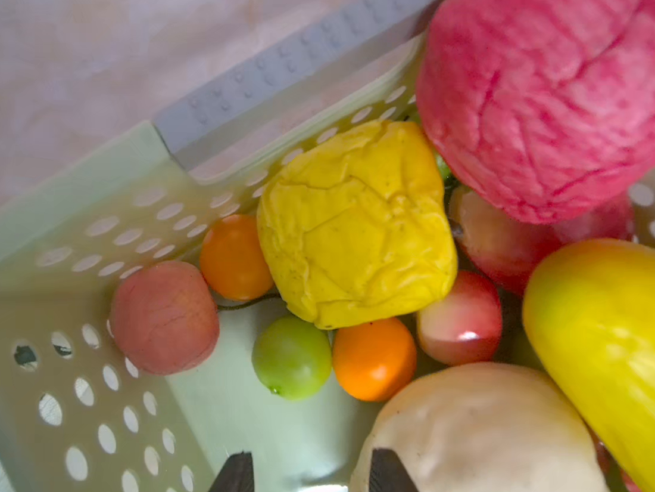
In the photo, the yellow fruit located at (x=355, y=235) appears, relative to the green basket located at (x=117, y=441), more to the right.
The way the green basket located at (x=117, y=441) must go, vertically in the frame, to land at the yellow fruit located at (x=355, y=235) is up.
